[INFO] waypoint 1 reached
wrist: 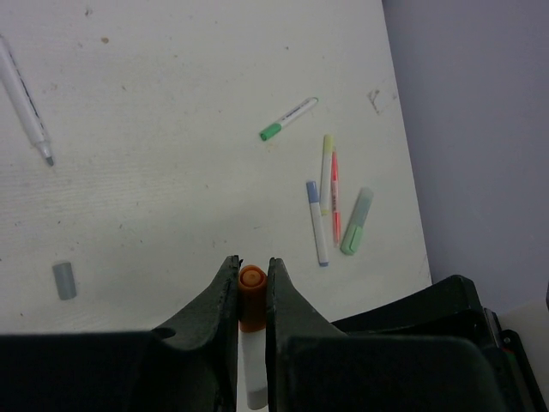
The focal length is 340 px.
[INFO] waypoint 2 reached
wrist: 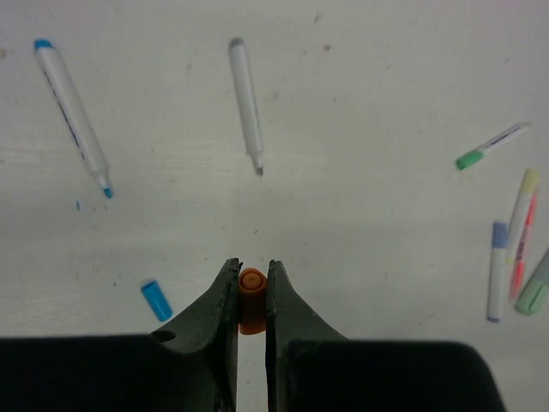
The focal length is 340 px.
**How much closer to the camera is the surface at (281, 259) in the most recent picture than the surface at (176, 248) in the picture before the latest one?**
1.9 inches

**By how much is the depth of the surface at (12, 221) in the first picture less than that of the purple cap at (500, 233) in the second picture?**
5.3 inches

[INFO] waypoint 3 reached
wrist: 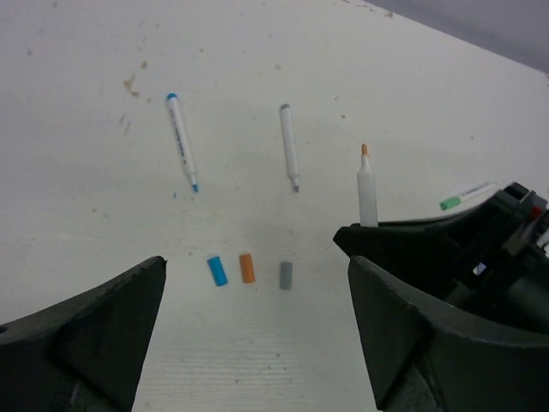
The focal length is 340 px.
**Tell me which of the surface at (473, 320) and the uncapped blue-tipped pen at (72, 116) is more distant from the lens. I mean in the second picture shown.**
the surface at (473, 320)

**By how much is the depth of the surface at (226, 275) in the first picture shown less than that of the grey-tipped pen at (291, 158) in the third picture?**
11.5 inches

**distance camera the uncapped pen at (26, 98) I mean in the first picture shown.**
around 11.0 inches

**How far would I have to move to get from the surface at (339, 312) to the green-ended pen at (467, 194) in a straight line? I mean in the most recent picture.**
around 11.4 inches

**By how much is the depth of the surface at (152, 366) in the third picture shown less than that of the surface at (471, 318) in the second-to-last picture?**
3.3 inches

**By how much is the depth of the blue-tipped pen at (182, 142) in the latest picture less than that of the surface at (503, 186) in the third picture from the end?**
9.6 inches

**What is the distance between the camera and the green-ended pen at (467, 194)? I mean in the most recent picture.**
around 20.3 inches

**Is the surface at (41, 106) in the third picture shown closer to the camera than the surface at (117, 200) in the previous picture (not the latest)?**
no

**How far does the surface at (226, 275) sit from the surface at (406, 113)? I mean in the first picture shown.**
around 27.4 inches

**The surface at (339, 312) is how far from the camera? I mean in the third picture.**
around 15.6 inches

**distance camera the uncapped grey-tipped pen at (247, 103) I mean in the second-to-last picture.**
around 11.0 inches

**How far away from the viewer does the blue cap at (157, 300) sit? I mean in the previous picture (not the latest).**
around 10.2 inches

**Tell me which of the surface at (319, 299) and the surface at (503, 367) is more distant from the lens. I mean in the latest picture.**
the surface at (319, 299)

